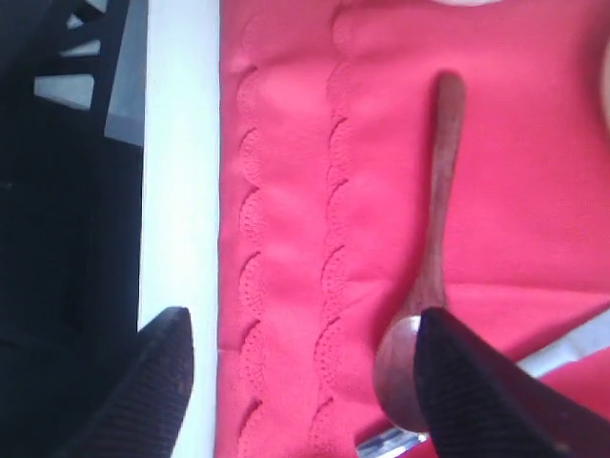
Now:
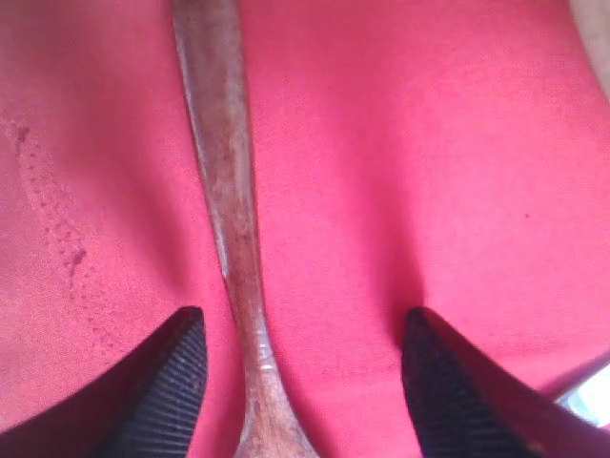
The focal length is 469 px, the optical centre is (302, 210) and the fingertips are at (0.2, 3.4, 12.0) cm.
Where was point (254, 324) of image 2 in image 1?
[439, 227]
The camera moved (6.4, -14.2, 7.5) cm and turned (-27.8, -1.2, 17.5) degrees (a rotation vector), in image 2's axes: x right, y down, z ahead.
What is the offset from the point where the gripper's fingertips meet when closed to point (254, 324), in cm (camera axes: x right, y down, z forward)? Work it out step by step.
In image 1: (439, 227)
Lens distortion: small
With the camera's turn undone = (439, 227) rotated by (27.8, 1.2, -17.5) degrees = (429, -66)
Shift in y = -66 - 324 = -390 px
Pixels from centre = -66 - 210 = -276 px
Depth = (focal length * move down - pixels from centre * move ahead) / shift = (469 * (-14.2) - (-276) * 7.5) / (-390) = (-6659.8 - (-2070)) / (-390) = -4589.8 / (-390) = 11.8 cm
Right of the camera = (x - centre x) * depth / focal length = (254 - 302) * 11.8 / 469 = -1.2 cm
Down from the camera = (y - centre y) * depth / focal length = (324 - 210) * 11.8 / 469 = 2.9 cm
From the fingertips = (right, down, depth) - fingertips = (-1.2, 2.9, 11.8) - (0.2, 3.4, 12.0) = (-1.4, -0.5, -0.2) cm
If I closed now, would that point be between the fingertips? yes
